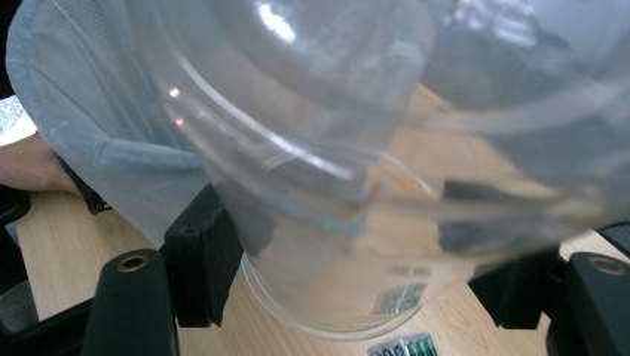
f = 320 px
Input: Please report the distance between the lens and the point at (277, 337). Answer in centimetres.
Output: 34.7 centimetres.
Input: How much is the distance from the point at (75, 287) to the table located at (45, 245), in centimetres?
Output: 7.4 centimetres.
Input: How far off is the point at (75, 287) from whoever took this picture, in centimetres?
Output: 37.3 centimetres.
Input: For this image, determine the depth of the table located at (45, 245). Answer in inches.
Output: 15.6 inches.
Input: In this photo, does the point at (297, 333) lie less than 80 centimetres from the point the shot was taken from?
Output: Yes.
